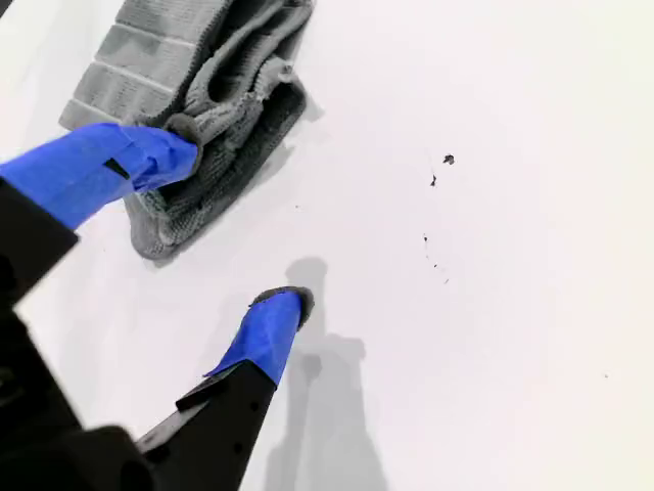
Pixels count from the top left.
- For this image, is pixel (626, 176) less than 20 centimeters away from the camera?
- yes
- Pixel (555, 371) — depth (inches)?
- I'd estimate 4.7 inches.
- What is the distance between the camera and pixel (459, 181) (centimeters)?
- Roughly 14.0 centimeters.
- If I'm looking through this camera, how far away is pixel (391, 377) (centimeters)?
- Close to 13.9 centimeters.
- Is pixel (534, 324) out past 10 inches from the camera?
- no
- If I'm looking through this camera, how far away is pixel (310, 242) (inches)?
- Maybe 6.3 inches.
